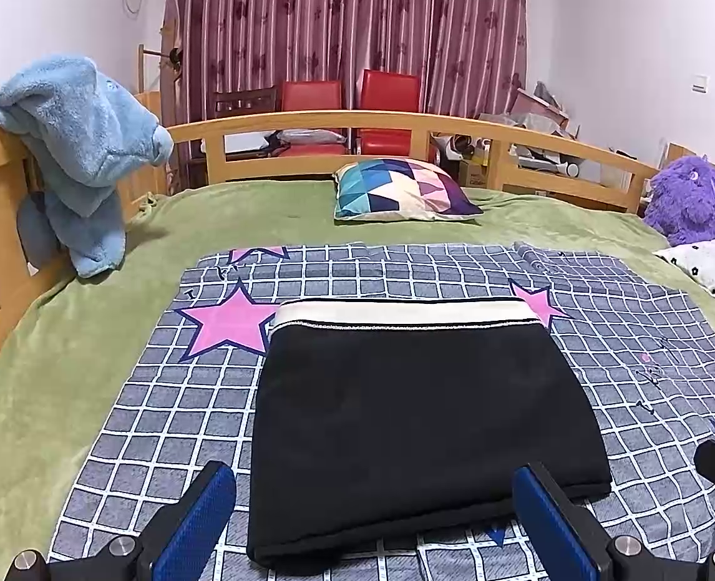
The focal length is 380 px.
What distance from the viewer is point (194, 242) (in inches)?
32.68

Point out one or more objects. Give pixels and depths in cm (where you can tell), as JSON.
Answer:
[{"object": "pants", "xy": [418, 422], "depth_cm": 31.9}, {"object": "pillow", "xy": [406, 191], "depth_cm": 94.7}, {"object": "bed", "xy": [38, 328]}]

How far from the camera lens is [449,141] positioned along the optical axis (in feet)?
6.54

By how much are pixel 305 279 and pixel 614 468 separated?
0.51 m

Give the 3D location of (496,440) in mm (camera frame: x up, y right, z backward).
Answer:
(-128, 122, -302)

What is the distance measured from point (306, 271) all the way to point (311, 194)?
0.53 m

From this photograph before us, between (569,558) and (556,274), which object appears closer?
(569,558)

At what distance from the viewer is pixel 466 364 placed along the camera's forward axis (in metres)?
0.38

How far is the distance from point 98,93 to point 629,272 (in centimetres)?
123.5

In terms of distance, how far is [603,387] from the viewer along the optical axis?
42.2 centimetres

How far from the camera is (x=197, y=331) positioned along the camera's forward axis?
1.669ft

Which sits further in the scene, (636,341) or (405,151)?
(405,151)

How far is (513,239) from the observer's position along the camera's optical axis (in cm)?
88.3

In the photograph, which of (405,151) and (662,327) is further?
(405,151)

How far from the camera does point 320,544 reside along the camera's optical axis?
22.3 centimetres

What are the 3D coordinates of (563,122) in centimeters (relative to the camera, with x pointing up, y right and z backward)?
(111.5, 124.6, -201.1)

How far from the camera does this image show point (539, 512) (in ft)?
0.27

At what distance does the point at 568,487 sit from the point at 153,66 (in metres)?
2.92
